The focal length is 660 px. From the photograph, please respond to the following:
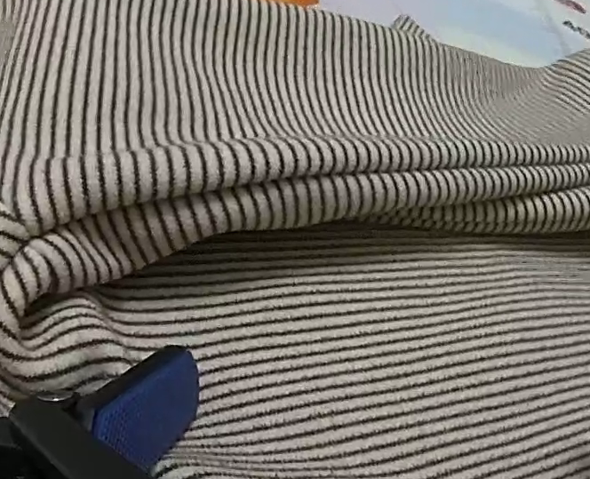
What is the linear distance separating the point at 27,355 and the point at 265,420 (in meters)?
0.050

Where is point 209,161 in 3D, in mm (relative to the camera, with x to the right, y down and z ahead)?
(-18, -16, 140)

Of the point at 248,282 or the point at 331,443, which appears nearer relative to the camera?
the point at 331,443

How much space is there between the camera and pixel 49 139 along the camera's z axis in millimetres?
141

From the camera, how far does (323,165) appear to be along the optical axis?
0.150 metres

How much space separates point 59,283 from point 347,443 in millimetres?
67

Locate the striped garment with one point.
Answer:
[335, 179]

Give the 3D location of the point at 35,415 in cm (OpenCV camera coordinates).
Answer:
(-3.8, 2.5, 8.9)

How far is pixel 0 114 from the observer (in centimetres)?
15.0

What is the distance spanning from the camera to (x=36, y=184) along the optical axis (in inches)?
5.22

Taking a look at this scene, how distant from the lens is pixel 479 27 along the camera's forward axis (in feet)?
1.337

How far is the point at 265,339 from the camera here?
14.7 cm

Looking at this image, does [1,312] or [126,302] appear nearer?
[1,312]

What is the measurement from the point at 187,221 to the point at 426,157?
62mm

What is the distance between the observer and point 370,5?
0.365 m

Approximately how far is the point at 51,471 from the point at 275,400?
0.211 feet

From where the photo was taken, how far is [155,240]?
142 millimetres
